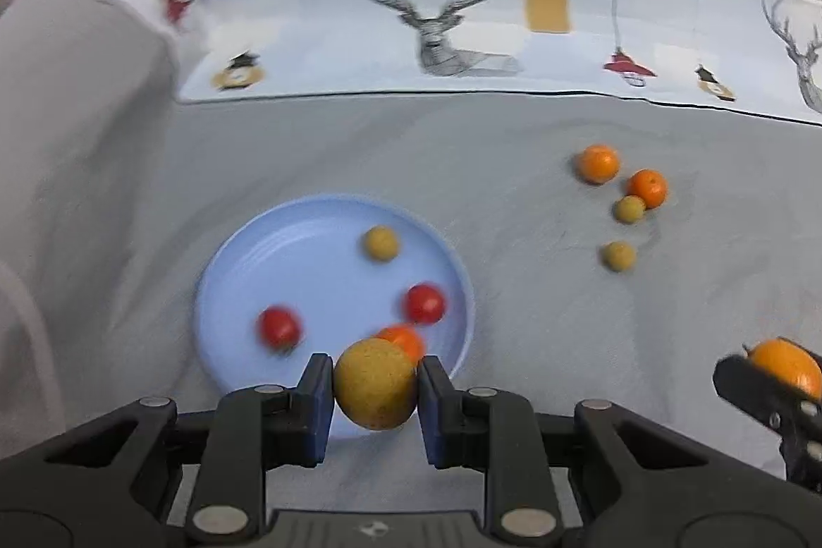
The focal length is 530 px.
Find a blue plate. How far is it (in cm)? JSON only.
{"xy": [300, 257], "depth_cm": 40.6}
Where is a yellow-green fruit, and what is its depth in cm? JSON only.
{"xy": [375, 379], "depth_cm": 13.4}
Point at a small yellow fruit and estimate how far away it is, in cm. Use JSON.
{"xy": [617, 254], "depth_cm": 40.8}
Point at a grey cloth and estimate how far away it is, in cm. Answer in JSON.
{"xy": [61, 159], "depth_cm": 31.4}
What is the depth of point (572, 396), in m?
0.35
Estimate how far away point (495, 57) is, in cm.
58.5
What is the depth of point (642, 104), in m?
0.55
